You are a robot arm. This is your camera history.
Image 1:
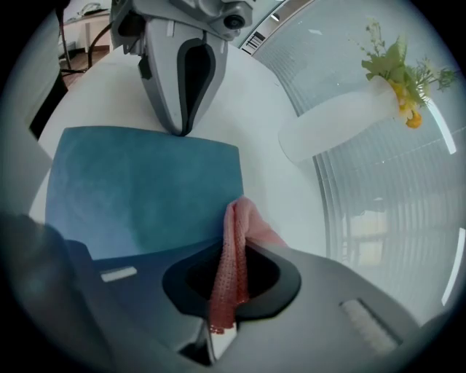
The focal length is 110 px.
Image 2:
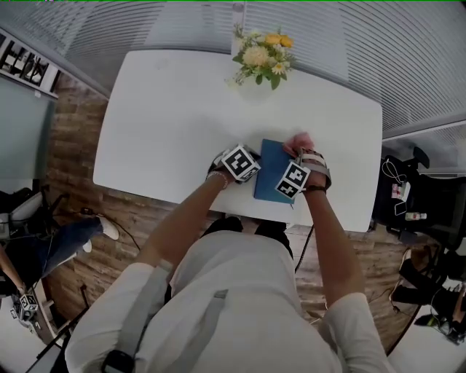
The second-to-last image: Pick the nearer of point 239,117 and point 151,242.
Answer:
Between point 239,117 and point 151,242, the lens is nearest to point 151,242.
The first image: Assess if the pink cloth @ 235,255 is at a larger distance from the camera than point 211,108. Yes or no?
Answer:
no
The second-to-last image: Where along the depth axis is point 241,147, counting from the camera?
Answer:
The camera is separated from point 241,147 by 0.171 m.
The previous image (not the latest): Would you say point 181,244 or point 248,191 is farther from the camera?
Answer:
Of point 181,244 and point 248,191, the one farther from the camera is point 248,191.
